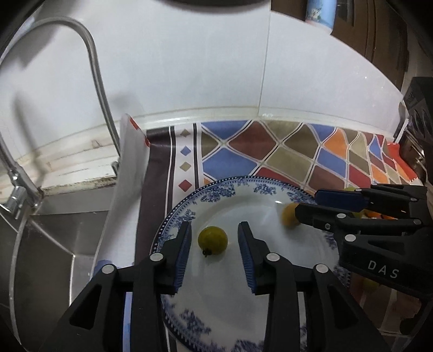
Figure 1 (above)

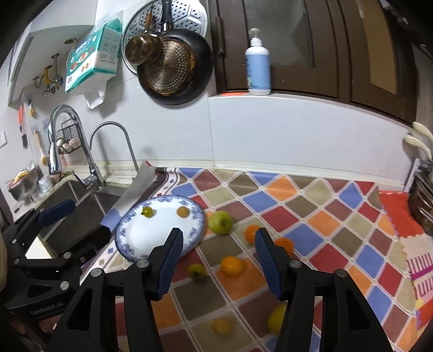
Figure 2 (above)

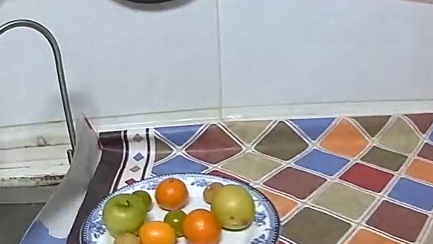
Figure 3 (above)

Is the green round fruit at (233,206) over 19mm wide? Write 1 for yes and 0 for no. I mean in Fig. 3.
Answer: 1
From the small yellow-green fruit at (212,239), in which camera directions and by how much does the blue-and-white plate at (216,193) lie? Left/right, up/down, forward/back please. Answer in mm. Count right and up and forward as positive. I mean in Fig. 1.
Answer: 4, 39, 54
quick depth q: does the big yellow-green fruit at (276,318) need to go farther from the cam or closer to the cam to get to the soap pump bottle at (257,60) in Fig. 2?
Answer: farther
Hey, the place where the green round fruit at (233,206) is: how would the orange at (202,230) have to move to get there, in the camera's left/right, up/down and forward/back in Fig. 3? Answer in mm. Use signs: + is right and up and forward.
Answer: 33, 21, 22
